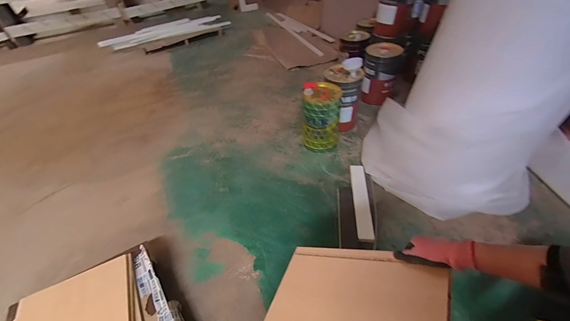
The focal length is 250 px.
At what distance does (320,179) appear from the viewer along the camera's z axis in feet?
5.909

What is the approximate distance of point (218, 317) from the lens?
3.852 feet

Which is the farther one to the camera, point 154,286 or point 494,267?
point 154,286

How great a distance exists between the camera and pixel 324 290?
2.102ft

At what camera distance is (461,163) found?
1.404 metres

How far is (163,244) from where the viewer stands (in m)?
1.447

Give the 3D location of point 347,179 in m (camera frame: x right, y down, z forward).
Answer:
(0.441, 0.136, 1.745)

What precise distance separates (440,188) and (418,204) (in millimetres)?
164

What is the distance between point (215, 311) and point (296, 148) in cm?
124.7

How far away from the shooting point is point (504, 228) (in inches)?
58.43

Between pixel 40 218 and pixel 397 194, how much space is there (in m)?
2.467

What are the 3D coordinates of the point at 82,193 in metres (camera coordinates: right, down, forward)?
(-1.540, 0.250, 1.898)

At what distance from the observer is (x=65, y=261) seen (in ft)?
5.150

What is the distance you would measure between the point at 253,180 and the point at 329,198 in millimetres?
542

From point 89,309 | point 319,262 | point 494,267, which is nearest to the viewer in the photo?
point 494,267

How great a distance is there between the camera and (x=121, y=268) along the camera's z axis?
1.209 m

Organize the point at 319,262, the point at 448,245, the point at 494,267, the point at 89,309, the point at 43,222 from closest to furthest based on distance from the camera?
the point at 494,267 → the point at 448,245 → the point at 319,262 → the point at 89,309 → the point at 43,222

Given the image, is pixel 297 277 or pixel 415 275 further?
pixel 297 277

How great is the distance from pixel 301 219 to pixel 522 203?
1.365m

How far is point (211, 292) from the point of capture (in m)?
1.260

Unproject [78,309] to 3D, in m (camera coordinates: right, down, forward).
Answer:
(-0.907, 0.655, 1.098)

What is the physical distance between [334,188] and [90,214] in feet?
5.859

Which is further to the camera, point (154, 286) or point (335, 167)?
point (335, 167)
